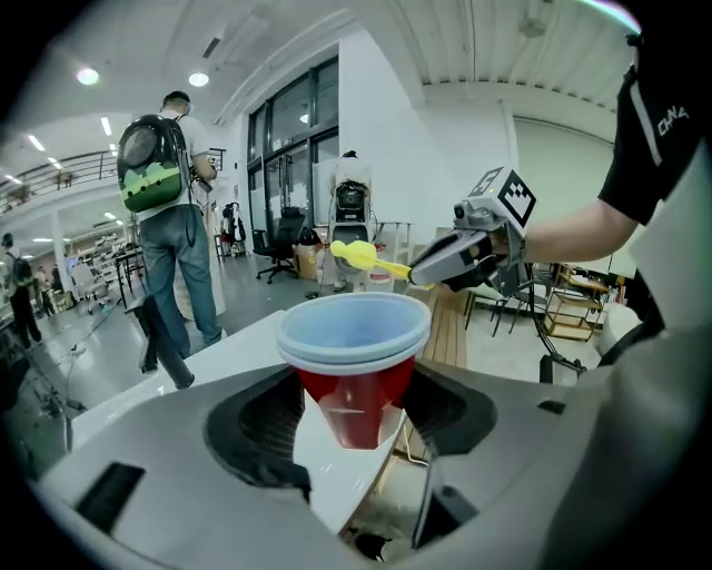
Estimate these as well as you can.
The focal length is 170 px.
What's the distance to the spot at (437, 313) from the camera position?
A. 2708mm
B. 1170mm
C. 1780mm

C

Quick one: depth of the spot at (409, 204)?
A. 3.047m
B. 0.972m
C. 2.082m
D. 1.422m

C

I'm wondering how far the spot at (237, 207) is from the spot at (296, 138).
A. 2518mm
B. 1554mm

A

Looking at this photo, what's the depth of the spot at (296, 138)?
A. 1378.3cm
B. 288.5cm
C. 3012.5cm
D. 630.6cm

B

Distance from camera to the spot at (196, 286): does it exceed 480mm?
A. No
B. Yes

B

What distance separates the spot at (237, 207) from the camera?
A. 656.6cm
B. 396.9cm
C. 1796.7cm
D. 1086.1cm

B

